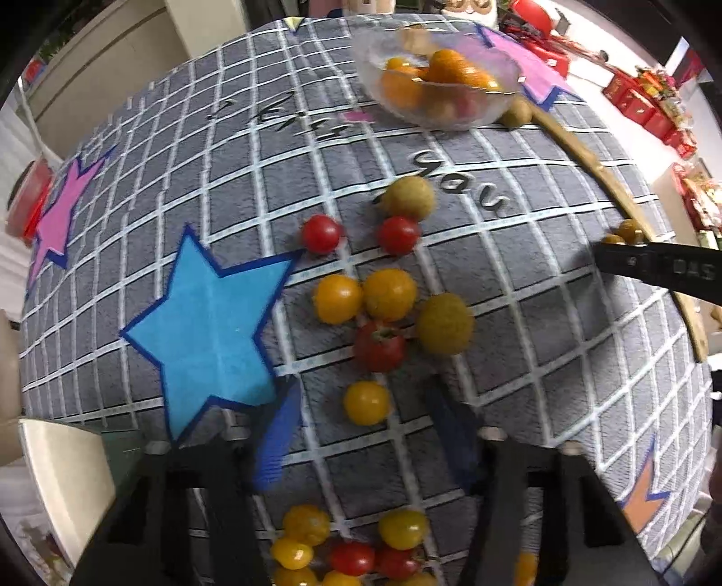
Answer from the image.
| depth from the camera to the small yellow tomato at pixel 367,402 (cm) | 10.8 |
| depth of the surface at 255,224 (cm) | 14.7 |
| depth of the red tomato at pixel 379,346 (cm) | 10.8 |
